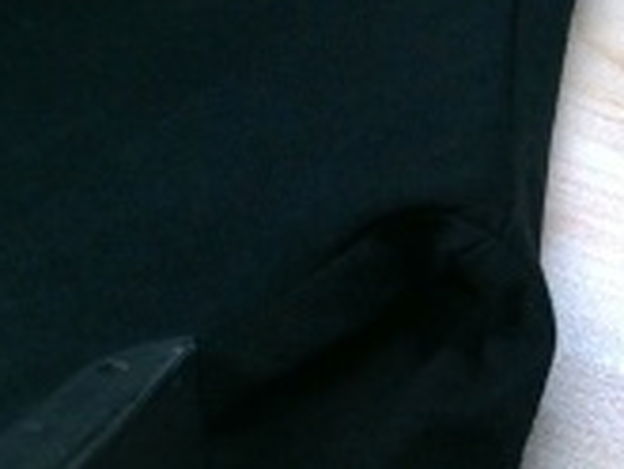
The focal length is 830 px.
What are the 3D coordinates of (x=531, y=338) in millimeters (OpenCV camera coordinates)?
(24, 11, 87)

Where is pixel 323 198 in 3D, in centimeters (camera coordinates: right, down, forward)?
(0.2, -0.4, 10.5)

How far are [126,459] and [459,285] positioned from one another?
40 mm

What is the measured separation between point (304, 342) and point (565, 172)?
2.14 inches

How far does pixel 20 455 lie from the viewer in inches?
2.58

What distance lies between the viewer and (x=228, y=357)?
93mm

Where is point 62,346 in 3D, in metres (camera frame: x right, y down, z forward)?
(-0.028, 0.013, 0.102)

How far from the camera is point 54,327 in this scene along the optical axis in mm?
103

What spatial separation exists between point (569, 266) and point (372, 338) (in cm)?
3.8

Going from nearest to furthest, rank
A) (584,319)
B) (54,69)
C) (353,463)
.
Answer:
(353,463), (584,319), (54,69)

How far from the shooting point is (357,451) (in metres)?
0.085

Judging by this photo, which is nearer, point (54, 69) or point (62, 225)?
point (62, 225)

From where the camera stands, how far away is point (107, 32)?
0.135 m

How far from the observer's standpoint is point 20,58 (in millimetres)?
135

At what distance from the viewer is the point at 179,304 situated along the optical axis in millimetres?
101

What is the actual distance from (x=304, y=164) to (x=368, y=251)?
0.019 meters

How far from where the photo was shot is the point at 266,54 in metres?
0.126

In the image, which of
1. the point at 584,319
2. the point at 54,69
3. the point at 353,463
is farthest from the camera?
the point at 54,69

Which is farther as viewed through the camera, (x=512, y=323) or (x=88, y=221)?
(x=88, y=221)

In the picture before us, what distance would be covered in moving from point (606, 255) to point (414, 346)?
39 millimetres

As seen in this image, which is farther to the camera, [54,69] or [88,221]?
[54,69]

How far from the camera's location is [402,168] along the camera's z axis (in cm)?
10.5

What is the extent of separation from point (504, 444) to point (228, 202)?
1.82 inches
